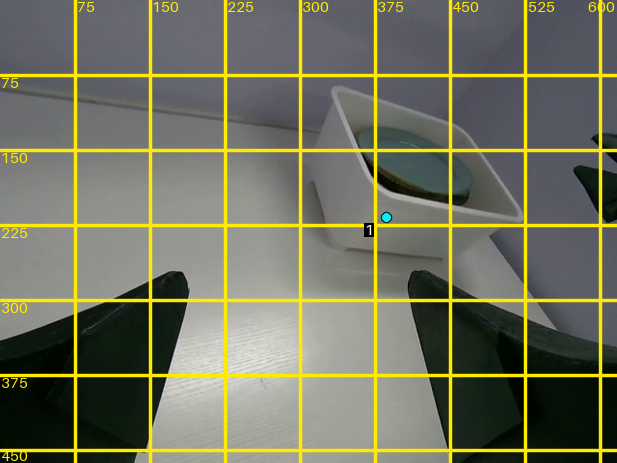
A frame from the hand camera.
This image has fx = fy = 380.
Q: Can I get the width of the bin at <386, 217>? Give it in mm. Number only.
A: 378
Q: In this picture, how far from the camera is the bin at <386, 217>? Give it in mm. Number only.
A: 561
